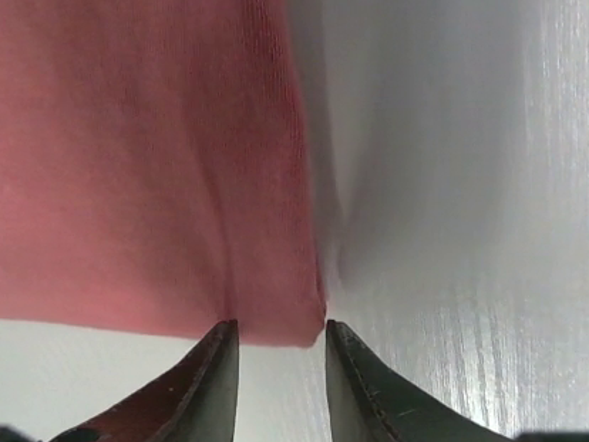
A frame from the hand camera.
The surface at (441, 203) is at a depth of 13.9 centimeters.
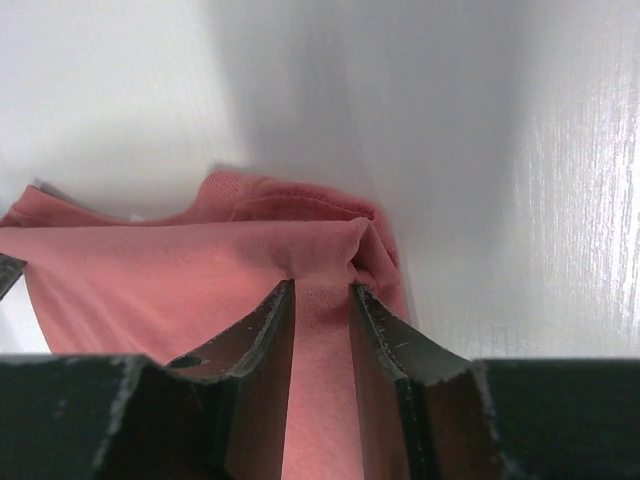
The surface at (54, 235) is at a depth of 22.0 centimeters.
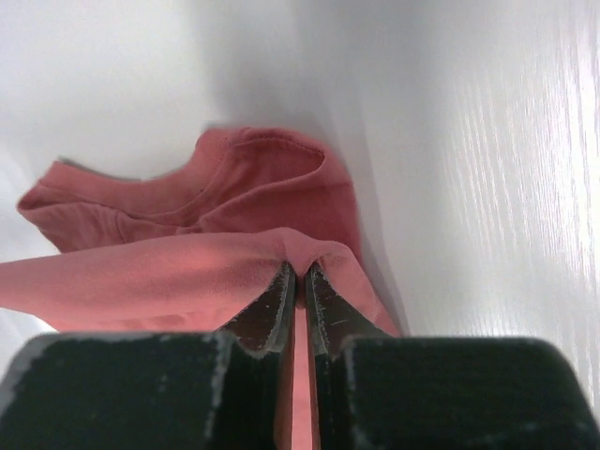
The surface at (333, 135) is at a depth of 17.6 centimeters.
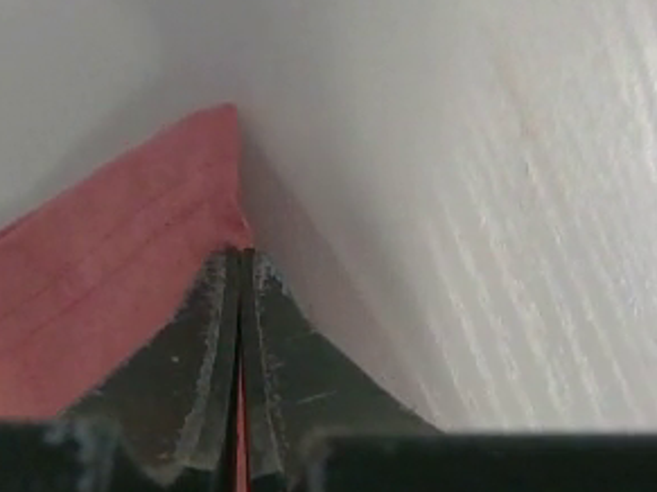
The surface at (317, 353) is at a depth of 9.6 centimeters.
